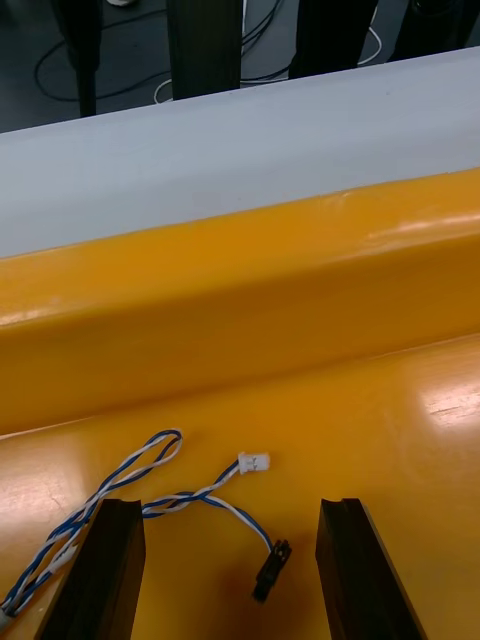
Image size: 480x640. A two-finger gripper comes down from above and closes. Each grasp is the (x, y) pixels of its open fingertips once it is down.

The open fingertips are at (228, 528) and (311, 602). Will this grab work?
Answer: Yes

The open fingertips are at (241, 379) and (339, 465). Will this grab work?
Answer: No

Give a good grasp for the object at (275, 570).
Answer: [[230, 526], [309, 601]]

